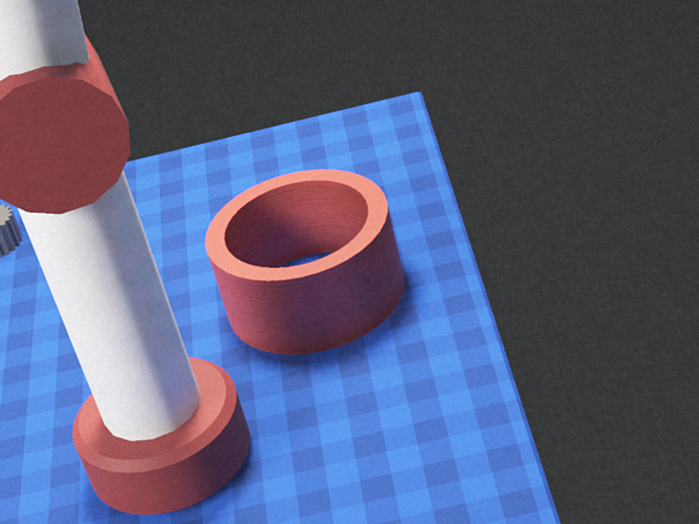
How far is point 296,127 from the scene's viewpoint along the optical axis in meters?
0.97

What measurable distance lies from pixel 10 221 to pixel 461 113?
157.1 centimetres

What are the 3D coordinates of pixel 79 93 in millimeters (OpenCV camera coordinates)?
(-103, -64, 599)

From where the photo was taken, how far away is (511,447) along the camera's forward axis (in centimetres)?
70.7

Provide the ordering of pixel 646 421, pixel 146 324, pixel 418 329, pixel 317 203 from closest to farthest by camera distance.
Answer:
pixel 146 324 < pixel 418 329 < pixel 317 203 < pixel 646 421

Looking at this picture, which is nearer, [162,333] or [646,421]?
[162,333]

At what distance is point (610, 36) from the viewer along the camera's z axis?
2.53 m

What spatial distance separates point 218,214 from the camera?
823 millimetres

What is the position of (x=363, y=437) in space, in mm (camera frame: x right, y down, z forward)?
(6, 83, 732)

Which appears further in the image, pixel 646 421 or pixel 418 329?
pixel 646 421

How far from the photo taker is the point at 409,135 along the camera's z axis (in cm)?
93.9

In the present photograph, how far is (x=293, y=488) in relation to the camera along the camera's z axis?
71.5 centimetres

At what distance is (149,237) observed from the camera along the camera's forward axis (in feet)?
2.98

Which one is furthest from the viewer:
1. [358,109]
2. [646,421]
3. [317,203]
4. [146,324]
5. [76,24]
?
[646,421]

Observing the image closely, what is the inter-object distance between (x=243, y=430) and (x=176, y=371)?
1.97 inches

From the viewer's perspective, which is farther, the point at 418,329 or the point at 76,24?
the point at 418,329

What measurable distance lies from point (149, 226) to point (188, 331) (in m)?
0.11

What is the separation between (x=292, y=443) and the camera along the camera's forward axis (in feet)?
2.43

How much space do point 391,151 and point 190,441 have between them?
28.6 centimetres

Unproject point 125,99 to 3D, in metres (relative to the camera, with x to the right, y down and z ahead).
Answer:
(-0.387, -0.281, 2.698)

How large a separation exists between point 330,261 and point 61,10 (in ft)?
0.73

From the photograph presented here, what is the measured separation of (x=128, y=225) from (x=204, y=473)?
0.13 metres

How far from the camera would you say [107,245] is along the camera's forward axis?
64.9 cm
